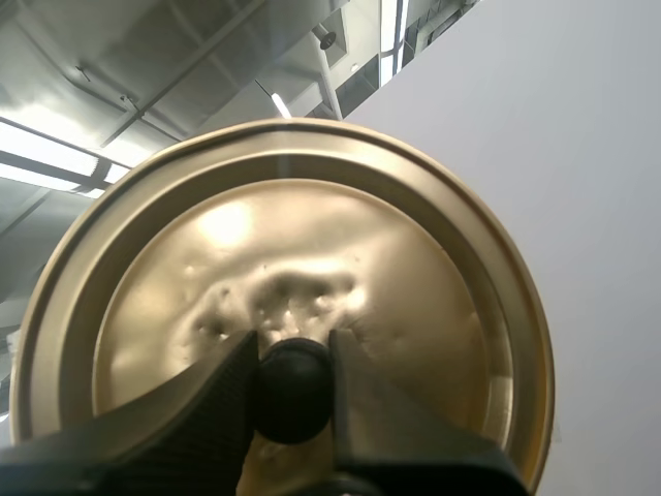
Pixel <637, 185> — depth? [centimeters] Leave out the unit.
33.1
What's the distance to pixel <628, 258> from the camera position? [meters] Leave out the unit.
0.328
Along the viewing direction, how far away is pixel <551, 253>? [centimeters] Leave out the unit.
34.4
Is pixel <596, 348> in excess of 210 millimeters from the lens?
Yes.
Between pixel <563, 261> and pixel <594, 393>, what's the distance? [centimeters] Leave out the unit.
10.8
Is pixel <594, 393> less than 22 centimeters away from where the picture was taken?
No.
